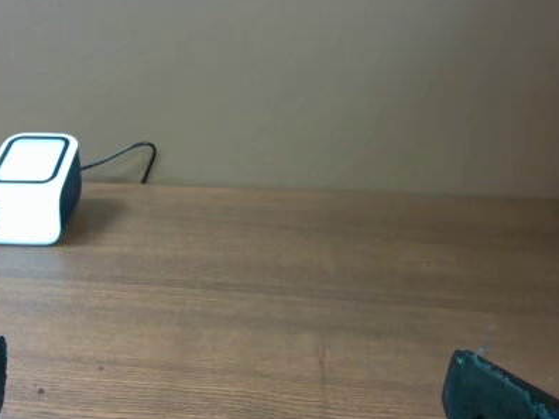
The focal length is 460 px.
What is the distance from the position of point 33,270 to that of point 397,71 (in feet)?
1.561

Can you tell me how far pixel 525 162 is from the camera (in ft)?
2.129

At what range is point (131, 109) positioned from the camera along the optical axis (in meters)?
0.582

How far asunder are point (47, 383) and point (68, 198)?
23.0 cm

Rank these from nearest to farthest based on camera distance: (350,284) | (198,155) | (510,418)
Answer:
1. (510,418)
2. (350,284)
3. (198,155)

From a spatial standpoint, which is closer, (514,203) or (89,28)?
(89,28)

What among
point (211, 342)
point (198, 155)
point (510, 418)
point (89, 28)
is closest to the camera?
point (510, 418)

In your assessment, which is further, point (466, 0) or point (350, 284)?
point (466, 0)

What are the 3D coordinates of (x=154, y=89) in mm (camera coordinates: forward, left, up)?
(572, 161, 155)

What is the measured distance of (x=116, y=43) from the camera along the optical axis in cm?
54.3

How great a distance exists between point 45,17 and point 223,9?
0.717 ft

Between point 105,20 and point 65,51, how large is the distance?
6.6 centimetres

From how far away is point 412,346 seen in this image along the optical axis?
0.378 metres

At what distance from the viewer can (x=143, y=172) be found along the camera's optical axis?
0.623 meters

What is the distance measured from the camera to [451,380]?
0.099m

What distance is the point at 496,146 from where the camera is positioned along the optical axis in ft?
2.083

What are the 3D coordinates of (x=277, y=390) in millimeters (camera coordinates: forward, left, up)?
(324, 3, -126)

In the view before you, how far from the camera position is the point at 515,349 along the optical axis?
38.7 centimetres

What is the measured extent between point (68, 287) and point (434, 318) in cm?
32.7

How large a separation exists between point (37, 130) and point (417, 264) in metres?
0.505

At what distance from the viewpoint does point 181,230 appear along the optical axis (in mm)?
513

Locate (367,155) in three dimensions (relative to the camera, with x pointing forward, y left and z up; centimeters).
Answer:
(63.2, -11.6, 7.2)

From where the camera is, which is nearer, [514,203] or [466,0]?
[466,0]
